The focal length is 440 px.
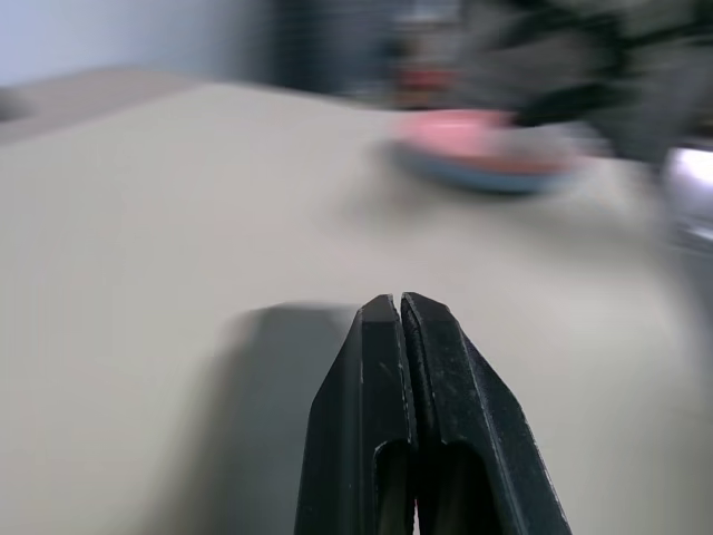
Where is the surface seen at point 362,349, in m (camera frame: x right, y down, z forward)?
(0.001, 0.013, 0.070)

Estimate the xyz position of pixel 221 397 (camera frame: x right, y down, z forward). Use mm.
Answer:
(-59, 55, 190)

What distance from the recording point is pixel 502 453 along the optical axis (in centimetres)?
5.7

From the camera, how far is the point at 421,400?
0.063 metres

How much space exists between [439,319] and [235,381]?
0.470ft

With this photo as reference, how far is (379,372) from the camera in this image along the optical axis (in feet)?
0.216

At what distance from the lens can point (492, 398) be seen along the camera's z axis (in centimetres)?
6.5

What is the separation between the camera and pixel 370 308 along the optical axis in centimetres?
8.6

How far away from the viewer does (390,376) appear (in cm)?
6.5

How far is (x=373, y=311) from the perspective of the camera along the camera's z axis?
0.083 meters

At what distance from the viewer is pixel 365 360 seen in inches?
2.67

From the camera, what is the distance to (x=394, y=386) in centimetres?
6.4

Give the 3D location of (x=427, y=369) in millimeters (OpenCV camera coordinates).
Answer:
(11, 15, 67)
